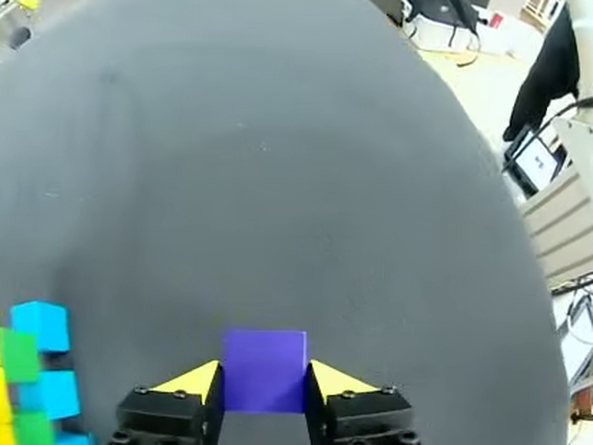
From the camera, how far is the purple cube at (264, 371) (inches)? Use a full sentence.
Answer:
The purple cube at (264, 371) appears at a camera distance of 3.9 inches.
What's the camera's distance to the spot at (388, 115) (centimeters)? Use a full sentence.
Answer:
Relative to the camera, the spot at (388, 115) sits at a depth of 21.3 centimeters.
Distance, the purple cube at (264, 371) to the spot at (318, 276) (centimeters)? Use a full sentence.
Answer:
Measured in 3D, the distance from the purple cube at (264, 371) to the spot at (318, 276) is 7.4 centimeters.
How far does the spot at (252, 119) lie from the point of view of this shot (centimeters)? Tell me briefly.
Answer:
The depth of the spot at (252, 119) is 20.9 centimeters.
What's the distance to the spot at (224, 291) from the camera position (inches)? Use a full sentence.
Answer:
The distance between the lens and the spot at (224, 291) is 6.4 inches.
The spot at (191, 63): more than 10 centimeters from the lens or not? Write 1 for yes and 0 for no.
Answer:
1
